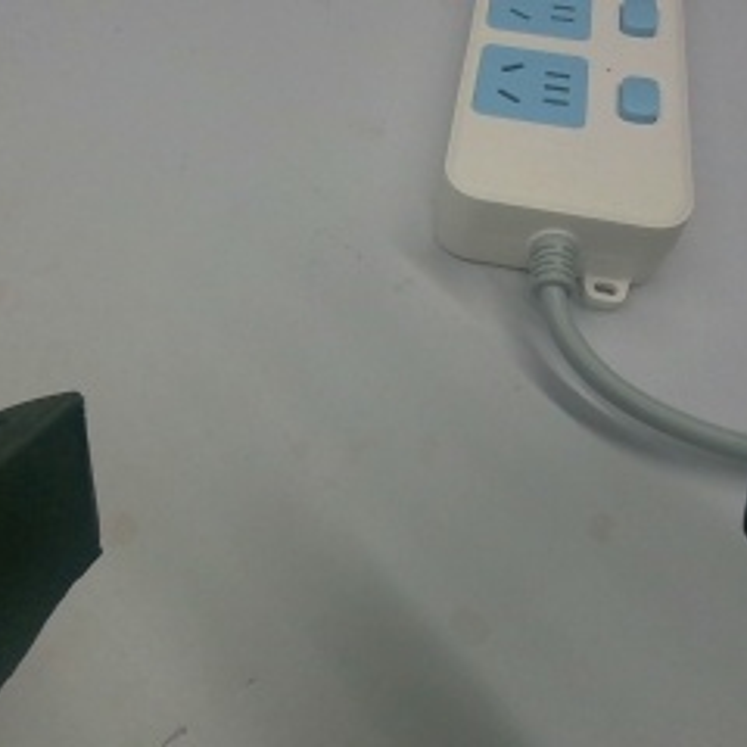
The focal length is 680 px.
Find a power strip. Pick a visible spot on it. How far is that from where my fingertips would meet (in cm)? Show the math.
Where the fingertips would meet: pixel (413, 412), depth ≈ 11.2 cm
Power strip: pixel (568, 144), depth ≈ 19.7 cm
Forward = object depth − fingertip depth = 19.7 − 11.2 = 8.5 cm
Right of the fingertips ≈ 5.2 cm
Down from the fingertips ≈ -7.3 cm
Total distance = √(forward² + right² + down²) = √(8.5² + 5.2² + (-7.3)²) = 12.4 cm
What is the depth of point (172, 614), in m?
0.16
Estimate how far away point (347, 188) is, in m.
0.23
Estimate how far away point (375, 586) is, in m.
0.16
